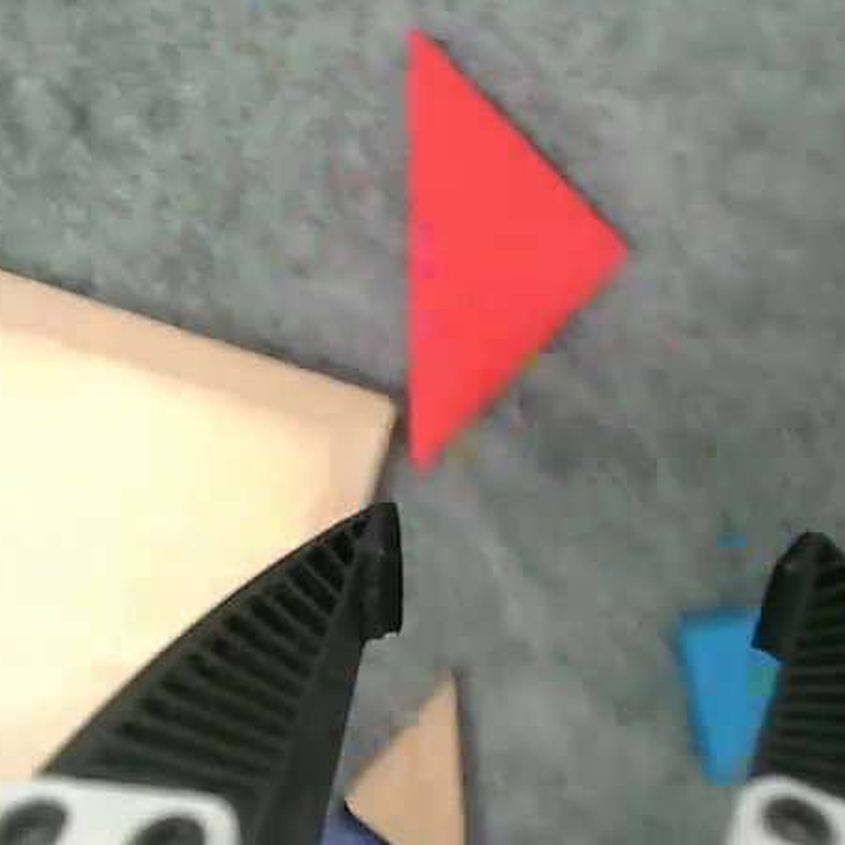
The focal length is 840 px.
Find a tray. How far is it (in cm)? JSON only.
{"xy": [133, 339], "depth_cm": 17.4}
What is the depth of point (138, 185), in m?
0.186
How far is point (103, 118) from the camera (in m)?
0.186
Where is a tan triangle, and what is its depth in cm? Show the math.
Position in the image: (423, 771)
Edges: (365, 767), (460, 761)
Size in the image = √((460 − 365)² + (767 − 761)²) = 95 px
True size ≈ 2.1 cm
Depth = focal length × true size / size in the image = 840 × 2.1 / 95 = 18.6 cm
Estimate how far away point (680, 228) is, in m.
0.203
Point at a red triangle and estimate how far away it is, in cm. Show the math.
Position in the image: (486, 267)
Edges: (406, 247), (626, 247)
Size in the image = 626 − 406 = 220 px
True size ≈ 5.2 cm
Depth = focal length × true size / size in the image = 840 × 5.2 / 220 = 19.9 cm
